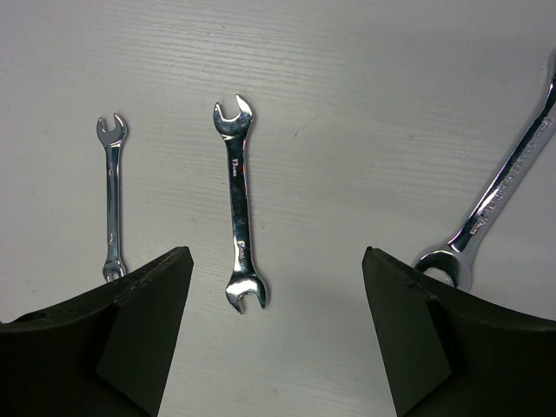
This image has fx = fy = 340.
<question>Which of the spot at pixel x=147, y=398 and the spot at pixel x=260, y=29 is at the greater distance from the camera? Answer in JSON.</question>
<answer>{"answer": "spot at pixel x=260, y=29"}</answer>
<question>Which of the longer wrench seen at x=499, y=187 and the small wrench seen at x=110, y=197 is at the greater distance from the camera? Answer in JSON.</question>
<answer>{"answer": "small wrench"}</answer>
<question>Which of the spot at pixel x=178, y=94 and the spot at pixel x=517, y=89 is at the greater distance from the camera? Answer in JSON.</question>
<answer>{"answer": "spot at pixel x=178, y=94"}</answer>
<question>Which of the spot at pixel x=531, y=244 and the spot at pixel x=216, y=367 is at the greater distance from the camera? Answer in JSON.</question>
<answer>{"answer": "spot at pixel x=216, y=367"}</answer>
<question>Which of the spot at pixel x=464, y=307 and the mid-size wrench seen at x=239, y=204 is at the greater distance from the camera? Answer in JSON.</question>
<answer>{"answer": "mid-size wrench seen at x=239, y=204"}</answer>
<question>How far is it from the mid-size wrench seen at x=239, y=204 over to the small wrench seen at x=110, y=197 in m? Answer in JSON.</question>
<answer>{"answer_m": 0.107}</answer>
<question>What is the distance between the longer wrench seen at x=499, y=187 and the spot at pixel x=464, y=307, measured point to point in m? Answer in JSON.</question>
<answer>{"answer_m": 0.167}</answer>
